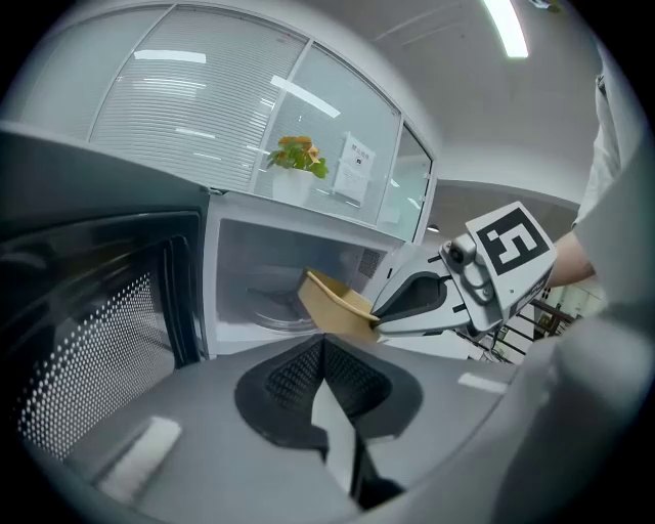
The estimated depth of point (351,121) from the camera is 93.0cm.
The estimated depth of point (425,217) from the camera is 194.3cm.
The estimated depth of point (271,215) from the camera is 17.0cm.
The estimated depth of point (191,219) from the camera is 9.9cm.
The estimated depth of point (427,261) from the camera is 16.5cm.
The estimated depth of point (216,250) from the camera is 15.8cm.
